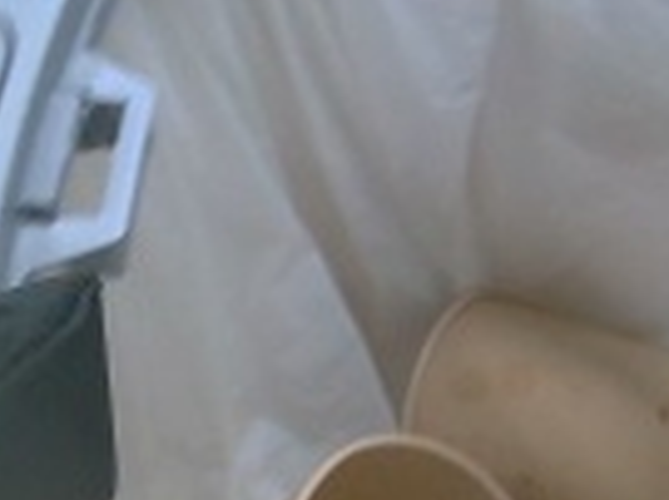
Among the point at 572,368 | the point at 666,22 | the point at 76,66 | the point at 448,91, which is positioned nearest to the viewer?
the point at 76,66

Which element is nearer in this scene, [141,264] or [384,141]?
[141,264]

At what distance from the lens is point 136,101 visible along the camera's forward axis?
6.03 inches

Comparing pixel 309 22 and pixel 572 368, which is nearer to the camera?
pixel 309 22

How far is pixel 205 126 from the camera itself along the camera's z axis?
226mm

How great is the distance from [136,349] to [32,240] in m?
0.105

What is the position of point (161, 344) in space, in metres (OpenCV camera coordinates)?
(-0.039, 0.021, 0.246)

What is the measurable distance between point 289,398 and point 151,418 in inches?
1.57

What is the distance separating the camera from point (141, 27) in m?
0.193

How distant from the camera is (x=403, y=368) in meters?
0.297

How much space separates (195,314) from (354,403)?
5.6 cm

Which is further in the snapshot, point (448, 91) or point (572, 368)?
point (572, 368)

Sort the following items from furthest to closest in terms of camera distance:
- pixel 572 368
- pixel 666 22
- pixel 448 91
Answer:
pixel 572 368 → pixel 448 91 → pixel 666 22

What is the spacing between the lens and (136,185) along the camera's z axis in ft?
0.481

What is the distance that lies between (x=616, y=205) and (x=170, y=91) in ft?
0.399

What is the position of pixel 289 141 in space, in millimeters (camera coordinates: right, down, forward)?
(-10, -24, 244)

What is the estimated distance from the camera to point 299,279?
0.265 metres

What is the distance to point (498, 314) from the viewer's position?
296 mm

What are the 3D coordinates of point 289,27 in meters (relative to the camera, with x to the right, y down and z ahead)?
(-0.009, -0.046, 0.224)

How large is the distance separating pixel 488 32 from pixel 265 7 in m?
0.048

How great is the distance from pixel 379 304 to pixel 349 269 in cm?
1.6

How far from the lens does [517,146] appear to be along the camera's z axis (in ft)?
0.861

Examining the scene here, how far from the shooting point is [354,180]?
0.261 metres
